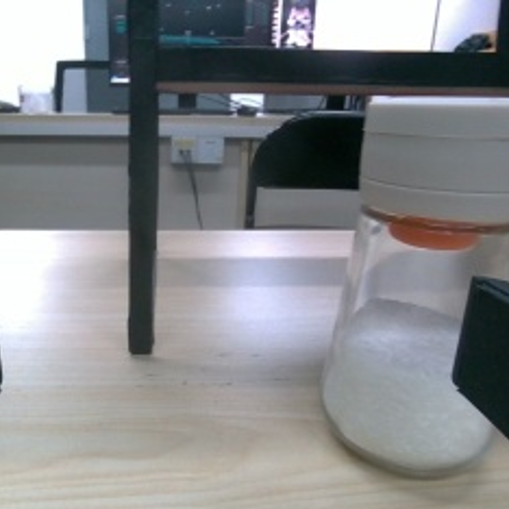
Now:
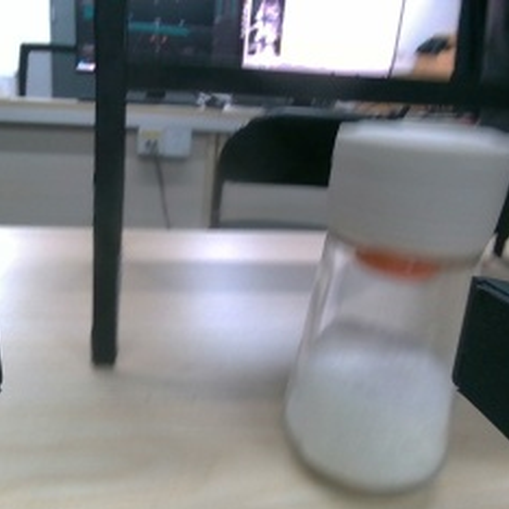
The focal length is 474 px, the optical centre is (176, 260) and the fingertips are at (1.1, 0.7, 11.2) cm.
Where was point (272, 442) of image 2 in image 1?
[311, 424]
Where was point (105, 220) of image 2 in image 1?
[140, 216]
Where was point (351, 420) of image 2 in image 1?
[386, 394]
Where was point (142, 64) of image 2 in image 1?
[173, 49]
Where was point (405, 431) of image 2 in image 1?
[446, 407]
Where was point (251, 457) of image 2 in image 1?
[289, 438]
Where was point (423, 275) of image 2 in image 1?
[460, 246]
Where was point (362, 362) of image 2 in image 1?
[400, 335]
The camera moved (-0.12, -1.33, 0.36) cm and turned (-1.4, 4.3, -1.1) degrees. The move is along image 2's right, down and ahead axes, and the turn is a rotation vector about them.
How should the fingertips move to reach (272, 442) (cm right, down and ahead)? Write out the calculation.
Match in image 1: (311, 424)
Lens distortion: small
Corrected for the turn = (311, 424) rotated by (1.4, -4.3, 1.1) degrees = (269, 410)
Disparity in y = 410 - 442 = -32 px
Pixels from centre = 410 - 260 = 150 px
Depth = (focal length * move down - pixels from centre * move ahead) / disparity = (474 * (-1.33) - 150 * 0.36) / (-32) = (-630.42 - 54) / (-32) = -684.42 / (-32) = 21.4 cm
Right of the camera = (x - centre x) * depth / focal length = (272 - 176) * 21.4 / 474 = 4.3 cm
Down from the camera = (y - centre y) * depth / focal length = (442 - 260) * 21.4 / 474 = 8.2 cm
Offset = (right, down, depth) - fingertips = (4.3, 8.2, 21.4) - (1.1, 0.7, 11.2) = (3.2, 7.5, 10.2) cm
Is that point where the fingertips would close? no
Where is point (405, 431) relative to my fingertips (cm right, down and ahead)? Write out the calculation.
Match in image 1: (446, 407)
Lens distortion: small
Corrected for the turn = (446, 407) rotated by (1.4, -4.3, 1.1) degrees = (396, 394)
Disparity in y = 394 - 431 = -37 px
Pixels from centre = 394 - 260 = 134 px
Depth = (focal length * move down - pixels from centre * move ahead) / disparity = (474 * (-1.33) - 134 * 0.36) / (-37) = (-630.42 - 48.24) / (-37) = -678.66 / (-37) = 18.3 cm
Right of the camera = (x - centre x) * depth / focal length = (405 - 176) * 18.3 / 474 = 8.8 cm
Down from the camera = (y - centre y) * depth / focal length = (431 - 260) * 18.3 / 474 = 6.6 cm
Offset = (right, down, depth) - fingertips = (8.8, 6.6, 18.3) - (1.1, 0.7, 11.2) = (7.7, 5.9, 7.1) cm
Is that point where the fingertips would close? no
